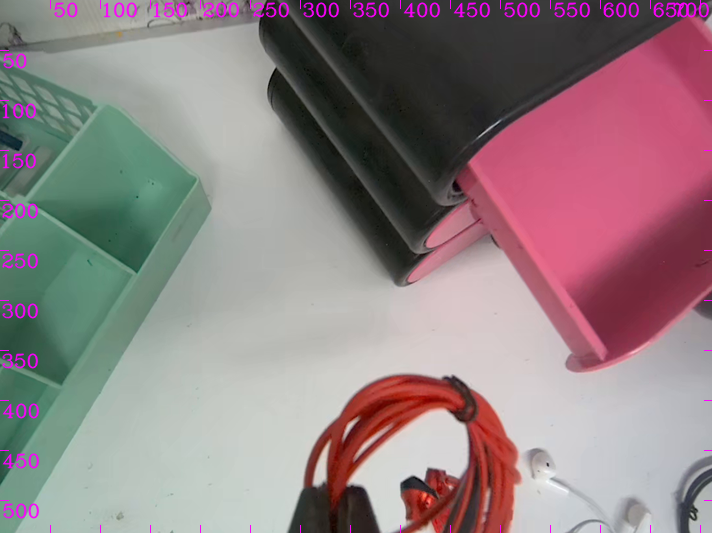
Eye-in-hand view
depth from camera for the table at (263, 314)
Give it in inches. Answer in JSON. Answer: {"value_in": 13.2}
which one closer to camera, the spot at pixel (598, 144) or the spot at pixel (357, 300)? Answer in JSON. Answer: {"value": "spot at pixel (598, 144)"}
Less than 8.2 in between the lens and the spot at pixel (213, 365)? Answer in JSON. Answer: {"value": false}
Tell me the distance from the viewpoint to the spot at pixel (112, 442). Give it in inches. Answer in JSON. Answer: {"value_in": 11.6}
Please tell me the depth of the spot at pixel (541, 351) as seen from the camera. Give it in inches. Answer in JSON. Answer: {"value_in": 13.5}
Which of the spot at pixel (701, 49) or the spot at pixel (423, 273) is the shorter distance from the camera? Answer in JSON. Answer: {"value": "spot at pixel (701, 49)"}
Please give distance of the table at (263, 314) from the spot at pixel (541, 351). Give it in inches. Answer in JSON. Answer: {"value_in": 8.5}
